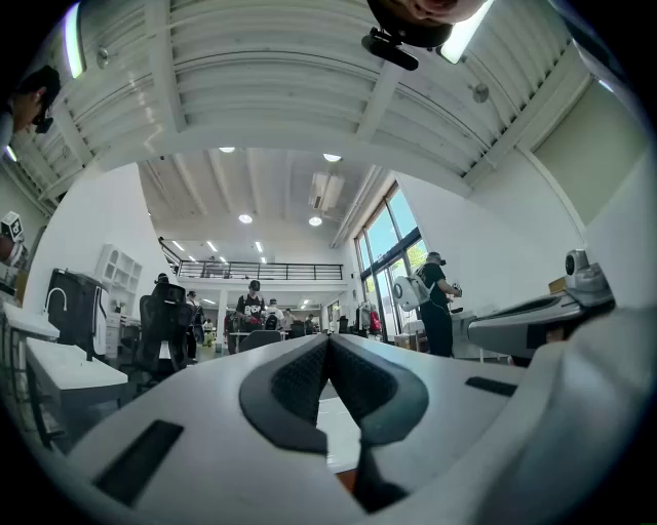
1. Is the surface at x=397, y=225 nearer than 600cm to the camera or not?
yep
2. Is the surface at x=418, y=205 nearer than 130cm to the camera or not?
nope
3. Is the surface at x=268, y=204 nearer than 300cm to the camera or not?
nope
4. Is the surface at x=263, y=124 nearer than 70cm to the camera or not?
nope
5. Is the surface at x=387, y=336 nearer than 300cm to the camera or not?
nope
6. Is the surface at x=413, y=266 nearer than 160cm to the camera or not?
nope
